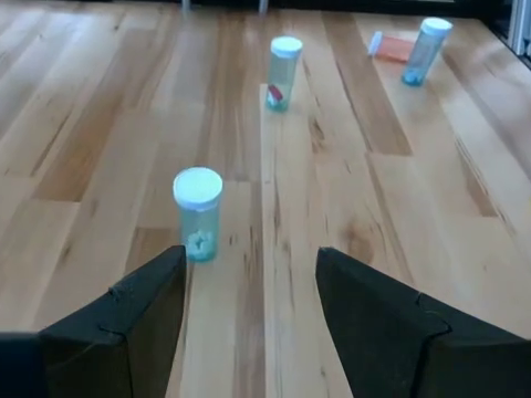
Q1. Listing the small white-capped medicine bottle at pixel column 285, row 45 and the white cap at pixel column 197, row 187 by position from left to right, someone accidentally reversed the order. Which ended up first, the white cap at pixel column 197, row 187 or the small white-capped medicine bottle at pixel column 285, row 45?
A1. the small white-capped medicine bottle

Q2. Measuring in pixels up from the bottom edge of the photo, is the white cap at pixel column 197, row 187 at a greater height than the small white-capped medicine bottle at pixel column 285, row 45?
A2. no

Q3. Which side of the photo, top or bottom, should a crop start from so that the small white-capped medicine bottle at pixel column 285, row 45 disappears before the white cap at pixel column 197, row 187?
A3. top

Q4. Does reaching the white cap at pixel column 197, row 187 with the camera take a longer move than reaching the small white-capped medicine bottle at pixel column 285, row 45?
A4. no

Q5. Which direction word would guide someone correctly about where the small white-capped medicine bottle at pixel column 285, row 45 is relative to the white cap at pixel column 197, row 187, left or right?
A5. right

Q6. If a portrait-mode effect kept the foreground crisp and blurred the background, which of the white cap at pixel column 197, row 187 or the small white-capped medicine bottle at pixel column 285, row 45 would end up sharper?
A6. the white cap

